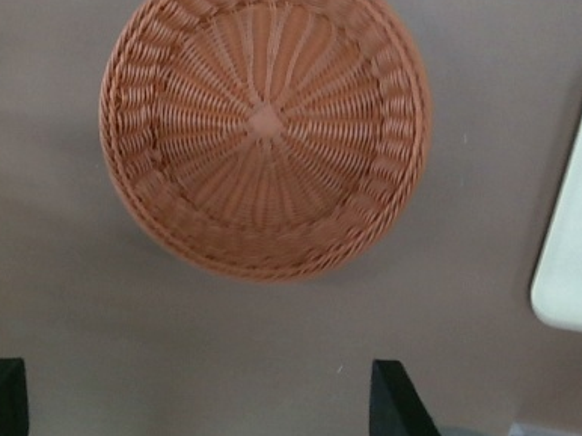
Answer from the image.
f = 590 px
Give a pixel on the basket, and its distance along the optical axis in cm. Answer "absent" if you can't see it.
x=266, y=113, 56.3 cm

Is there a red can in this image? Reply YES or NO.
NO

